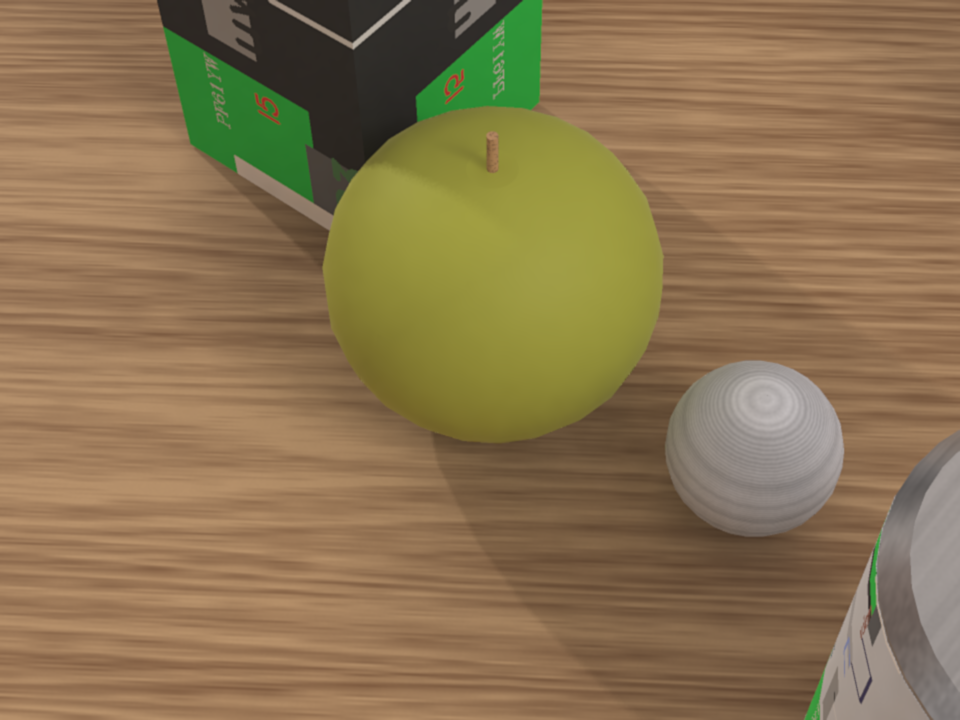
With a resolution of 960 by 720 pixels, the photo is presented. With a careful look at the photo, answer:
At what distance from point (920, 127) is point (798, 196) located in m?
0.045

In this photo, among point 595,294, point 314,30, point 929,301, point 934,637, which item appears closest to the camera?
point 934,637

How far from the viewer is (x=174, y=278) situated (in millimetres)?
409

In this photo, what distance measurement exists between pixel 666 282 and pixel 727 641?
0.102m

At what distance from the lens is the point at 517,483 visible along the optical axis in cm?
37.1

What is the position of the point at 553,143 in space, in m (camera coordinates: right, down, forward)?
(0.016, -0.047, 0.339)

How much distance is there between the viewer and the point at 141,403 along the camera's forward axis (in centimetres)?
38.6

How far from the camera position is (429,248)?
12.86 inches

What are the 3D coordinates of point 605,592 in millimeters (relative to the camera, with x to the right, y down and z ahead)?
(29, 53, 354)

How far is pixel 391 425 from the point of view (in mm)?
381

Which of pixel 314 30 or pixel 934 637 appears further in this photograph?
pixel 314 30

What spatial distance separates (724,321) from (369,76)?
0.364 feet

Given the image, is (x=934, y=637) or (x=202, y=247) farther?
(x=202, y=247)

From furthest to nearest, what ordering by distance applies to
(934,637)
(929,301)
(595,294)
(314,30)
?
1. (929,301)
2. (314,30)
3. (595,294)
4. (934,637)

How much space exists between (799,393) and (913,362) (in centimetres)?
6.5

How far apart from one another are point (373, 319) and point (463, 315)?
2.2 cm

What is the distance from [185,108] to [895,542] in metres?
0.252

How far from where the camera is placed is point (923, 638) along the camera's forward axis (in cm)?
22.8

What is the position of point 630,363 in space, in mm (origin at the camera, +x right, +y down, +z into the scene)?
(34, 1, 349)

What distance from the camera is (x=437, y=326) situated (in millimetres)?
327

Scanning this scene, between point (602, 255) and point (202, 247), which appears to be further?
point (202, 247)

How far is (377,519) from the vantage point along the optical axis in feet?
1.200

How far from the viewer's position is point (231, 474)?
373 millimetres
